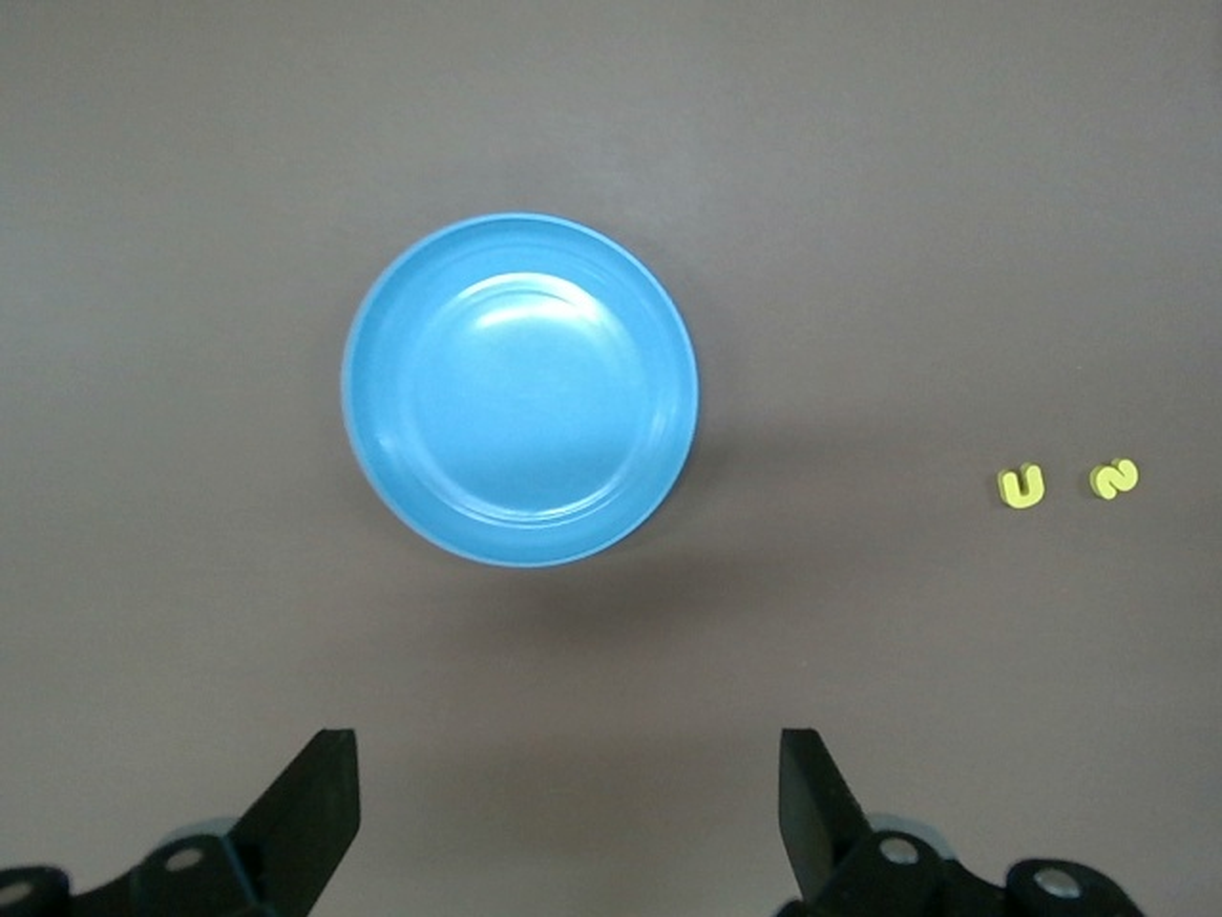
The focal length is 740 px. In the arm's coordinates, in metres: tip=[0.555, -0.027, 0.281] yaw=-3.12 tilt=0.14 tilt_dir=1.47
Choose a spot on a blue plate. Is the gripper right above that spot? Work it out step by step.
Blue plate: pixel (520, 363)
Spot straight below the gripper: (606, 466)
Offset right in the image ≈ -0.049 m
Offset up in the image ≈ 0.061 m
Image right, in the arm's axes = (cos(yaw), sin(yaw)) = (cos(-3.12), sin(-3.12)) = (-1.000, -0.022)
Image up, in the arm's axes = (-sin(yaw), cos(yaw)) = (0.022, -1.000)
Move = offset right × image right + offset up × image up = -0.049 × (-1.000, -0.022) + 0.061 × (0.022, -1.000) = (0.050, -0.060) m
Target = tip + move = (0.555, -0.027) + (0.050, -0.060) = (0.605, -0.087) m
Distance to move = √(0.050² + (-0.060)²) = 0.078 m
Lined up (within 0.02 m)? 0.078 ≥ 0.02, so no
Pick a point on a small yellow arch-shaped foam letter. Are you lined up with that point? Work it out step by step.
Small yellow arch-shaped foam letter: pixel (1020, 486)
Spot straight below the gripper: (606, 466)
Offset right in the image ≈ 0.251 m
Offset up in the image ≈ -0.017 m
Image right, in the arm's axes = (cos(yaw), sin(yaw)) = (cos(-3.12), sin(-3.12)) = (-1.000, -0.022)
Image up, in the arm's axes = (-sin(yaw), cos(yaw)) = (0.022, -1.000)
Move = offset right × image right + offset up × image up = 0.251 × (-1.000, -0.022) + (-0.017) × (0.022, -1.000) = (-0.251, 0.011) m
Target = tip + move = (0.555, -0.027) + (-0.251, 0.011) = (0.304, -0.016) m
Distance to move = √((-0.251)² + 0.011²) = 0.251 m
Lined up (within 0.02 m)? 0.251 ≥ 0.02, so no
